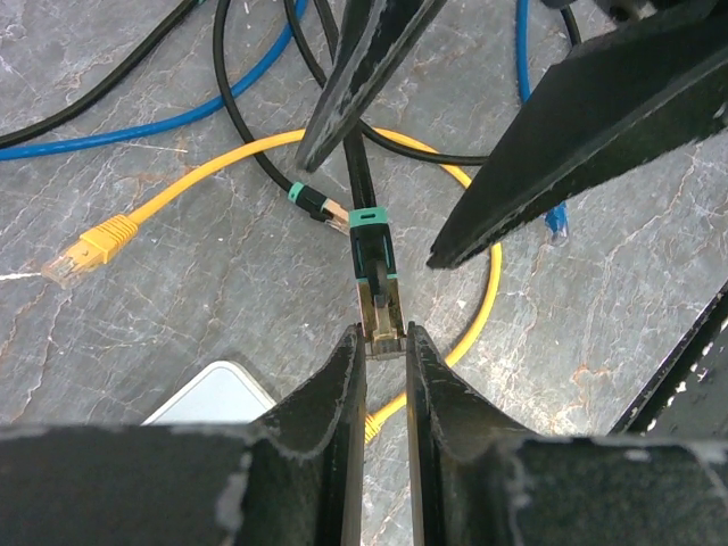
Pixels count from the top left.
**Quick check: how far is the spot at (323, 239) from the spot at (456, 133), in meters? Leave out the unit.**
0.113

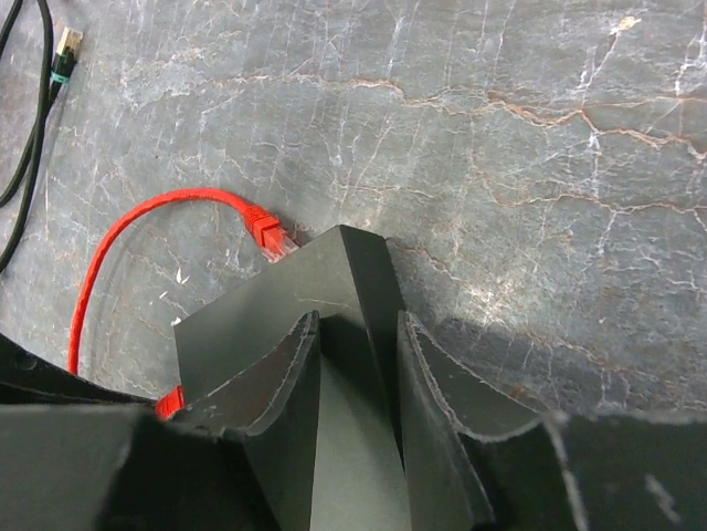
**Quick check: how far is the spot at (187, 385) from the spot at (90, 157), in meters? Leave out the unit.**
0.237

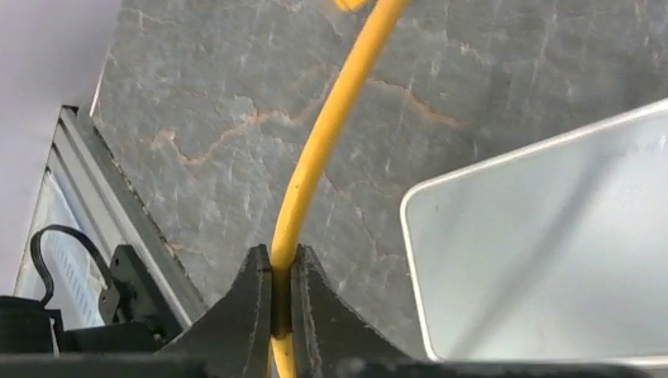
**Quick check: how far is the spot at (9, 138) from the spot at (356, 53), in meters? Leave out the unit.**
0.524

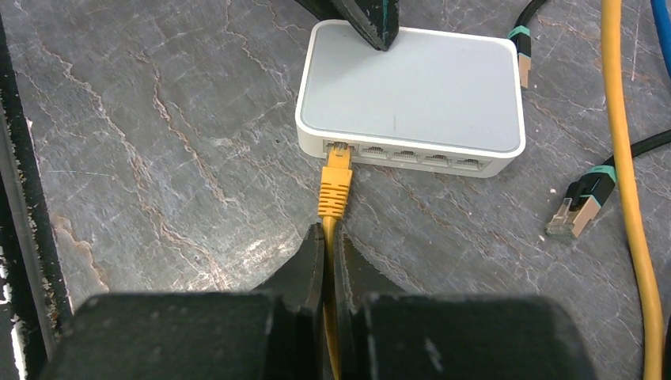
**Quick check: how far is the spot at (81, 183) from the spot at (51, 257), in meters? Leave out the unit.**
0.036

